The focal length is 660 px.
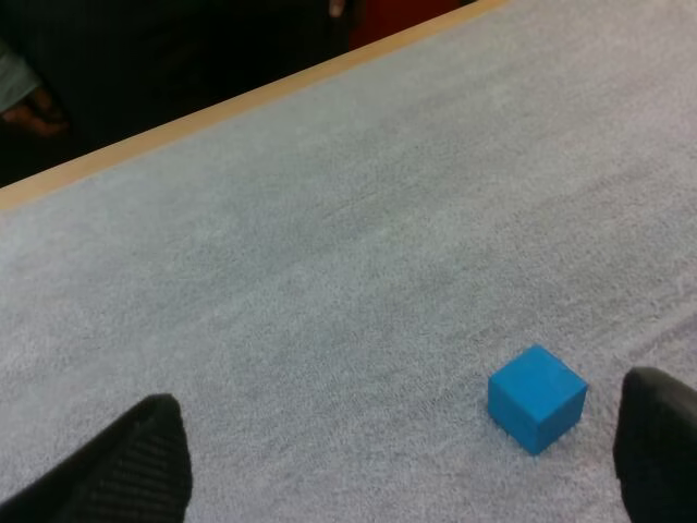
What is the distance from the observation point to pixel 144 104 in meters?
0.817

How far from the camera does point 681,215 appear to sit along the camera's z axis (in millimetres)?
443

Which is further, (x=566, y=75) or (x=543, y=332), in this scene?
(x=566, y=75)

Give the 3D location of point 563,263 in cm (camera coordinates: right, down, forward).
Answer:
(12.7, -0.6, 42.3)

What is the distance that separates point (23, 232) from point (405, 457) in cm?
39.2

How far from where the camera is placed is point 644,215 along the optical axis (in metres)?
0.447

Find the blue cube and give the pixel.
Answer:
(537, 398)

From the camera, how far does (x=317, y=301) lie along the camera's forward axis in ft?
1.413

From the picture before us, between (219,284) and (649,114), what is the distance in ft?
1.191

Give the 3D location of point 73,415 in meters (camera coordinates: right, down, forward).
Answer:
(-0.170, 0.084, 0.393)

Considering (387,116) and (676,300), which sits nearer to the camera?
(676,300)

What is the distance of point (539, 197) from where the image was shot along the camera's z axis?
18.71 inches

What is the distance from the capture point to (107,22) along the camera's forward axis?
2.436 ft

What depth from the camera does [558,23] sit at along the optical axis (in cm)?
67.4

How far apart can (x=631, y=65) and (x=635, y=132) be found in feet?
0.356

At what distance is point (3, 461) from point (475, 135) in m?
0.407

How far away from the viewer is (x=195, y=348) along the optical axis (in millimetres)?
417
